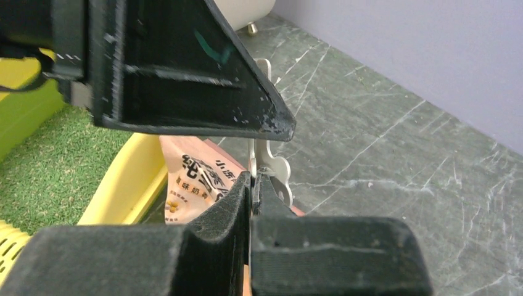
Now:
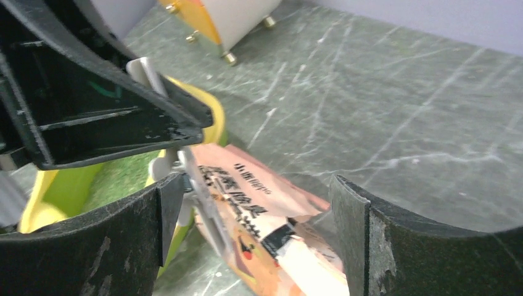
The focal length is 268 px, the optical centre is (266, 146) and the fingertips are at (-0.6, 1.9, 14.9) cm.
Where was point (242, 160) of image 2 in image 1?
[222, 157]
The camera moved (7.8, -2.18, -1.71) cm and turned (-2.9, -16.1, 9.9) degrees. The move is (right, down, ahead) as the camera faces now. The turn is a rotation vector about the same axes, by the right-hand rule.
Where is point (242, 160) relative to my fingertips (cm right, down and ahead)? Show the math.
Same point in image 1: (222, 157)
Lens distortion: small
Corrected for the turn = (222, 157) rotated by (2.9, 16.1, -9.9) degrees = (299, 144)
Disparity in x = 299 - 242 = 57 px
Pixels from centre = 299 - 266 = 33 px
Depth = (focal length * move right - pixels from centre * move ahead) / disparity = (268 * 7.8 - 33 * (-1.71)) / 57 = (2090.4 - (-56.43)) / 57 = 2146.83 / 57 = 37.7 cm
Right of the camera = (x - centre x) * depth / focal length = (242 - 266) * 37.7 / 268 = -3.4 cm
Down from the camera = (y - centre y) * depth / focal length = (160 - 146) * 37.7 / 268 = 2.0 cm
From the fingertips = (right, down, depth) - fingertips = (-3.4, 2.0, 37.7) - (-0.6, 1.9, 14.9) = (-2.8, 0.1, 22.8) cm
Would closing now pinch that exact spot? no
